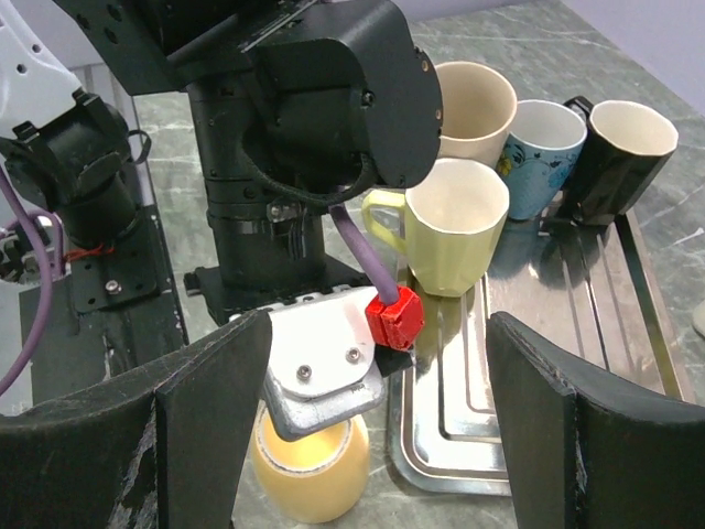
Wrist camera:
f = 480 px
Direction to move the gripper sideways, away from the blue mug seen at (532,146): left.
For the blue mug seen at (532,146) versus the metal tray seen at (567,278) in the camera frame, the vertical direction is up.
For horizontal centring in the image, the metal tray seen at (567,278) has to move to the left.
